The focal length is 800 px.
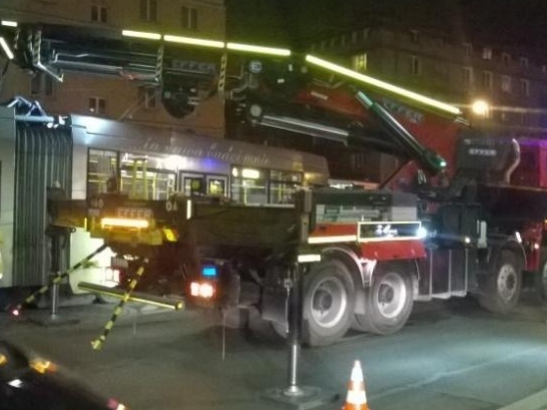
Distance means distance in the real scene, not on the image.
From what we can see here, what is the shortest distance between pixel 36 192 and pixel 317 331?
5311 millimetres

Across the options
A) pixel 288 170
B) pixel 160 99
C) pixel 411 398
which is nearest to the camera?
pixel 411 398

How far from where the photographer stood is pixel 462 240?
1242 centimetres

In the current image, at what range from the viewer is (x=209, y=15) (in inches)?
1674

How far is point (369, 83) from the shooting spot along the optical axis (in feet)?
36.7

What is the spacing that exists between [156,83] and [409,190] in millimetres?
5161

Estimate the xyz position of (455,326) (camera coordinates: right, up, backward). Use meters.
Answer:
(2.79, -1.87, -12.09)

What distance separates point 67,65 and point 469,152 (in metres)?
7.13

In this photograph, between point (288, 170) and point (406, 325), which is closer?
point (406, 325)

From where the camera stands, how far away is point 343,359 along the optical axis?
372 inches

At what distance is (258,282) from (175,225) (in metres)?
1.24

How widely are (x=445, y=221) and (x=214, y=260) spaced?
4.89 meters

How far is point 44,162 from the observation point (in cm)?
1258

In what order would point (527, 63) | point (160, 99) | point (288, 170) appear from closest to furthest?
1. point (160, 99)
2. point (288, 170)
3. point (527, 63)

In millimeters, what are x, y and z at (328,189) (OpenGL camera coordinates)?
(686, 198, -9866)

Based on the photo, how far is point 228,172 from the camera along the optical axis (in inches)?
605

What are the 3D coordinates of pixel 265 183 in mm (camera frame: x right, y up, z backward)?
(-171, 450, -16383)

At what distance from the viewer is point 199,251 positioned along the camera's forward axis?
9.64 metres

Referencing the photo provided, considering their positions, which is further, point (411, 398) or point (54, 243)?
point (54, 243)

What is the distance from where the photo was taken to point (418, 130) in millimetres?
12836

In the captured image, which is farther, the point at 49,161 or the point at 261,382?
the point at 49,161

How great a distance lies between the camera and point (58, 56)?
929 cm

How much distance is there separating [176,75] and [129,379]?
362 cm
